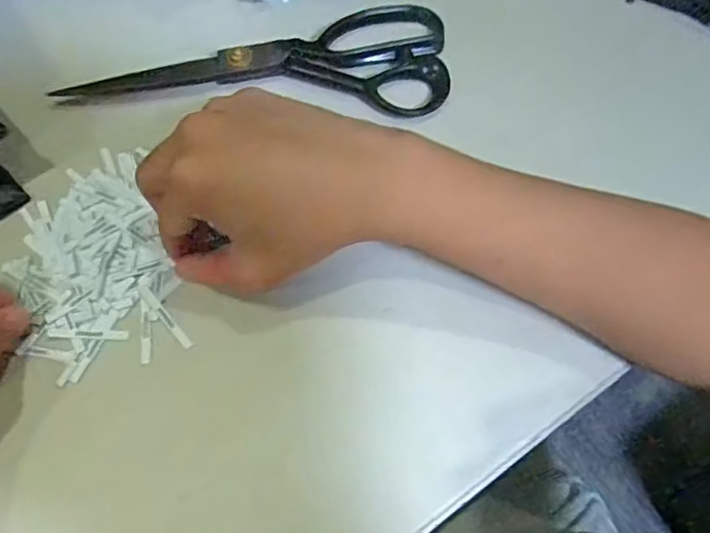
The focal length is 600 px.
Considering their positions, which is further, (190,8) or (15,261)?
(190,8)

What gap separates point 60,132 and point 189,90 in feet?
0.274

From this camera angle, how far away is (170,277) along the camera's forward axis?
33.9 centimetres

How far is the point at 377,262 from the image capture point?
0.341 meters

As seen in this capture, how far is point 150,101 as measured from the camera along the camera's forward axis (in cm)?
37.4

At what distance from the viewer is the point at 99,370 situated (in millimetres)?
319

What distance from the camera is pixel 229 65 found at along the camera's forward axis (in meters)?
0.374

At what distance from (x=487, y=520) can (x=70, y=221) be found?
0.374 meters

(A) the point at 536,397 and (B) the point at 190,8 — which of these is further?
(B) the point at 190,8

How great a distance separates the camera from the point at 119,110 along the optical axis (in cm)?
37.0

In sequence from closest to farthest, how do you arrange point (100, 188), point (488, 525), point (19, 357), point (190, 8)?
1. point (19, 357)
2. point (100, 188)
3. point (190, 8)
4. point (488, 525)

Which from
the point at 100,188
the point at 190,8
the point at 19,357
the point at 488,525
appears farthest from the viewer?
the point at 488,525

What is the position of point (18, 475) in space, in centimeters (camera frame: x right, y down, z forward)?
(-17.4, 10.8, 30.1)

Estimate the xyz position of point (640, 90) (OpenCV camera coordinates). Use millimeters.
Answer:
(225, -139, 484)

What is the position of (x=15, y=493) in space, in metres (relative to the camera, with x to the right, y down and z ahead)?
(-0.174, 0.116, 0.299)

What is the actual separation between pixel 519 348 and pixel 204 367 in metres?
0.175

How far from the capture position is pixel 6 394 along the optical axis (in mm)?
312

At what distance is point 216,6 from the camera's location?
0.399 m

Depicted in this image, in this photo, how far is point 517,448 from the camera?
0.320m

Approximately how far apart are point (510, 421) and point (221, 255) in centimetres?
17.6

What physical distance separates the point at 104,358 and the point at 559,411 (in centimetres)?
24.8

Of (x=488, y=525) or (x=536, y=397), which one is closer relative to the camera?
(x=536, y=397)

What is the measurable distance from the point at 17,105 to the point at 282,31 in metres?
0.175
